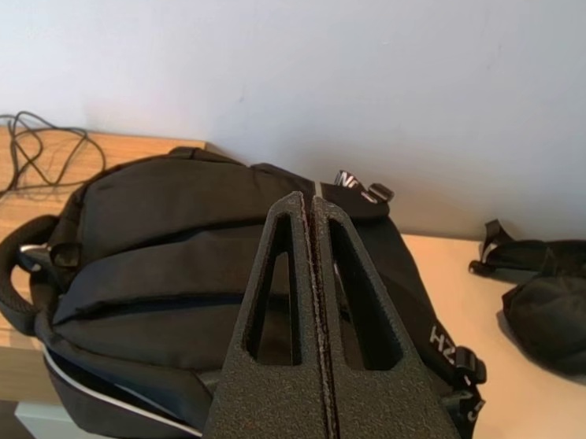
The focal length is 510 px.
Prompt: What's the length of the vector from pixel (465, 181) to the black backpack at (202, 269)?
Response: 48.7 cm

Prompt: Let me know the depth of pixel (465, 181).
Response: 78.5 cm

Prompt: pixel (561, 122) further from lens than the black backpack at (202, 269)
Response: yes

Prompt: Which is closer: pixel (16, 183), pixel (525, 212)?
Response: pixel (16, 183)

